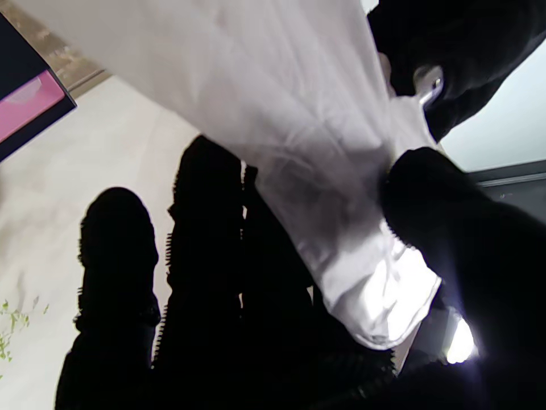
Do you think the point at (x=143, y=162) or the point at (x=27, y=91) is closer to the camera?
the point at (x=27, y=91)
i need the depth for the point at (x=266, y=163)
approximately 3.4 inches
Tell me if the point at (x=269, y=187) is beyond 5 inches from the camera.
nope
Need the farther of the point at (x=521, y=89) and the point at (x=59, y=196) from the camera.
the point at (x=521, y=89)
